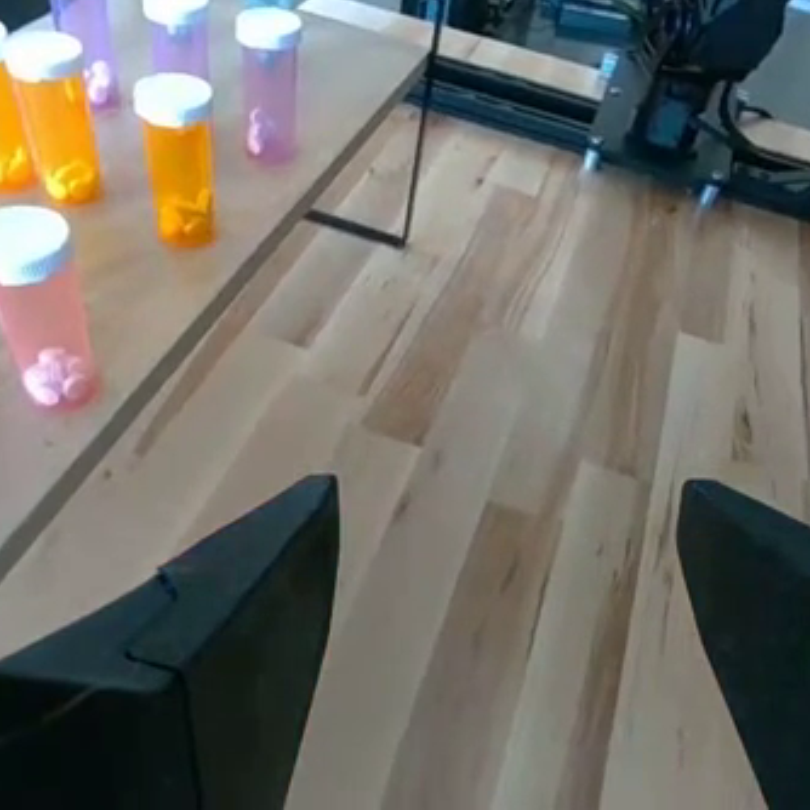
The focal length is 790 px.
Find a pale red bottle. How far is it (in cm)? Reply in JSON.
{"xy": [15, 236], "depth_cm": 21.1}
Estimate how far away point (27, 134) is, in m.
0.31
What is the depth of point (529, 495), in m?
0.43
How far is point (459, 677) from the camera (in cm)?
35.9
